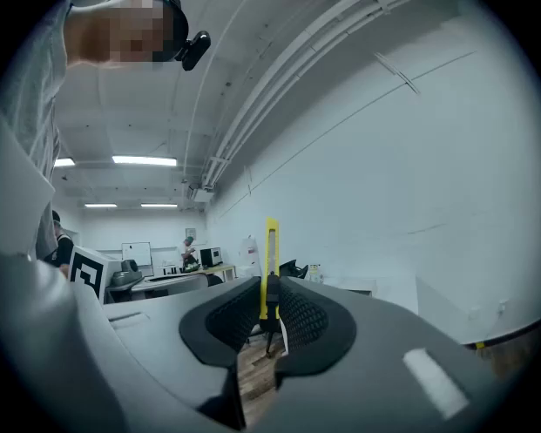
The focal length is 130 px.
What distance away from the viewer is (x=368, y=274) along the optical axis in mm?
874

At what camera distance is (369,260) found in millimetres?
872

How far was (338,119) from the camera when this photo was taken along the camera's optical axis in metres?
1.001

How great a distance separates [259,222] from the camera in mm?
2162

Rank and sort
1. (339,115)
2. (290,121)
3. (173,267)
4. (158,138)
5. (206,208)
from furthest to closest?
(206,208) > (173,267) > (158,138) > (290,121) > (339,115)

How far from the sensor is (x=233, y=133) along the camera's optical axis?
163.4 centimetres

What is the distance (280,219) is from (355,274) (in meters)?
1.064

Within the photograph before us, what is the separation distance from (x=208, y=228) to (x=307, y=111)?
5.508 metres

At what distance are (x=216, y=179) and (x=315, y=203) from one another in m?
2.543

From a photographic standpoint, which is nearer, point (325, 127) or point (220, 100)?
point (325, 127)

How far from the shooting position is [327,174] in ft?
3.801

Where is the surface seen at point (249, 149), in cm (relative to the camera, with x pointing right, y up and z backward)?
(-41.4, 132.7, -240.2)

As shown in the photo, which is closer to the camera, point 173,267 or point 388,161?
point 388,161

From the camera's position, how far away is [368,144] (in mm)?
827

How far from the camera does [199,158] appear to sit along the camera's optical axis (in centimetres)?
316.3

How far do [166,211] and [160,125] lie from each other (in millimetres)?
4232

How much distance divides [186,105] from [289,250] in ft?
9.946

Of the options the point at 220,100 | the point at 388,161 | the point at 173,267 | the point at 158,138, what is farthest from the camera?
the point at 173,267

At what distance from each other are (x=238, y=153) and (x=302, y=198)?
2.189 meters

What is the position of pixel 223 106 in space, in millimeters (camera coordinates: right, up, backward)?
(-916, 2130, -2011)

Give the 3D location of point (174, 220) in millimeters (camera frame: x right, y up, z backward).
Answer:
(-4280, -217, -5111)

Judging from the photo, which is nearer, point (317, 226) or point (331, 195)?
point (331, 195)

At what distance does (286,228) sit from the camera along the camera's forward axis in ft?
5.400
